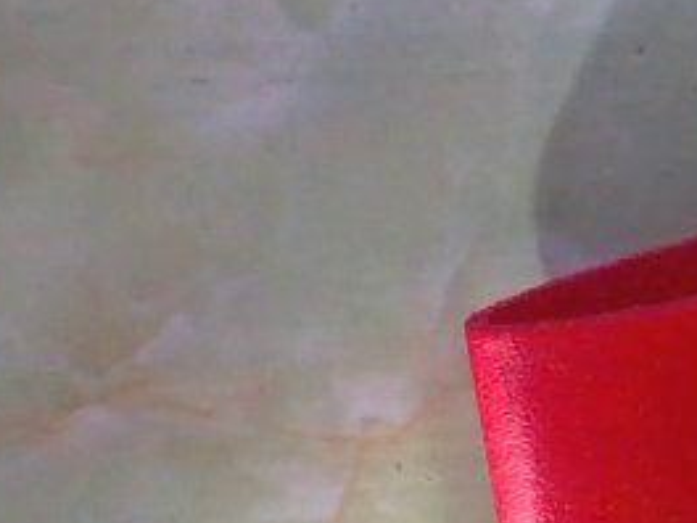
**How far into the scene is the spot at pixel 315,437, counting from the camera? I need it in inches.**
3.9

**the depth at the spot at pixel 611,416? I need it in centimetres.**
9.5

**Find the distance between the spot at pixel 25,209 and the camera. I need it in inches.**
3.5

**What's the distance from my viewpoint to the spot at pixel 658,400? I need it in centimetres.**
9.5

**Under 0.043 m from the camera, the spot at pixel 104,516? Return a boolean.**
false

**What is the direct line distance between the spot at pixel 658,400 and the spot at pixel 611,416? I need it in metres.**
0.004

